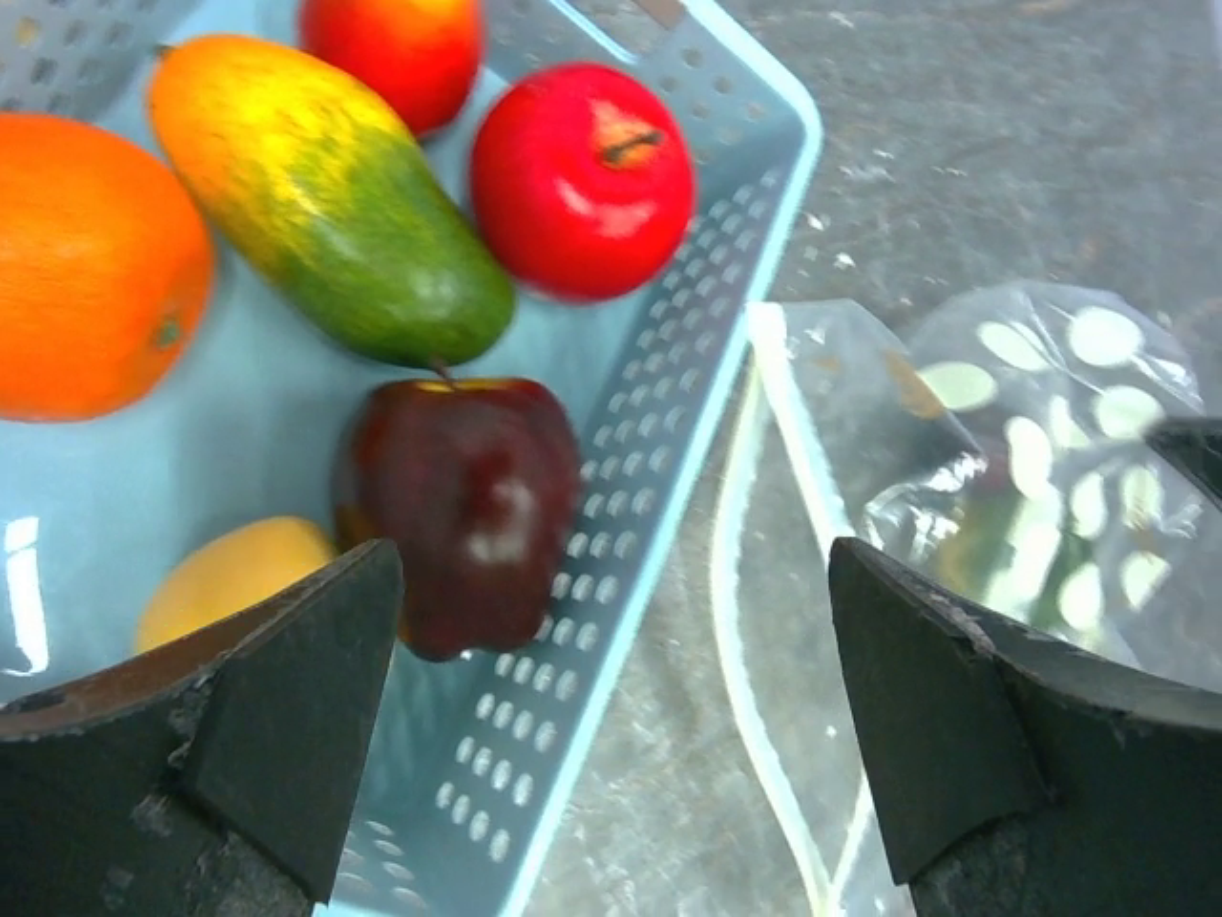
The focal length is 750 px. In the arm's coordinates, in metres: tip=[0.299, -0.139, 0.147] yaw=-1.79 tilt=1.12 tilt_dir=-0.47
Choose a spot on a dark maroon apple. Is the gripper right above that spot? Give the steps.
Dark maroon apple: pixel (461, 469)
Where the gripper would land: (516, 564)
Gap right in the picture ≈ -0.017 m
Gap up in the picture ≈ 0.025 m
Picture right, in the arm's axes = (cos(yaw), sin(yaw)) = (cos(-1.79), sin(-1.79)) = (-0.217, -0.976)
Picture up, in the arm's axes = (-sin(yaw), cos(yaw)) = (0.976, -0.217)
Move = gap right × picture right + gap up × picture up = -0.017 × (-0.217, -0.976) + 0.025 × (0.976, -0.217) = (0.028, 0.011) m
Target = tip + move = (0.299, -0.139) + (0.028, 0.011) = (0.327, -0.128) m
Length of the move = √(0.028² + 0.011²) = 0.030 m
Lined up (within 0.02 m)? 0.030 ≥ 0.02, so no
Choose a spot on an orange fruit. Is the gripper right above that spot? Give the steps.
Orange fruit: pixel (107, 258)
Where the gripper would land: (516, 564)
Gap right in the picture ≈ -0.100 m
Gap up in the picture ≈ 0.070 m
Picture right, in the arm's axes = (cos(yaw), sin(yaw)) = (cos(-1.79), sin(-1.79)) = (-0.217, -0.976)
Picture up, in the arm's axes = (-sin(yaw), cos(yaw)) = (0.976, -0.217)
Move = gap right × picture right + gap up × picture up = -0.100 × (-0.217, -0.976) + 0.070 × (0.976, -0.217) = (0.090, 0.082) m
Target = tip + move = (0.299, -0.139) + (0.090, 0.082) = (0.389, -0.057) m
Length of the move = √(0.090² + 0.082²) = 0.122 m
Lined up (within 0.02 m)? 0.122 ≥ 0.02, so no
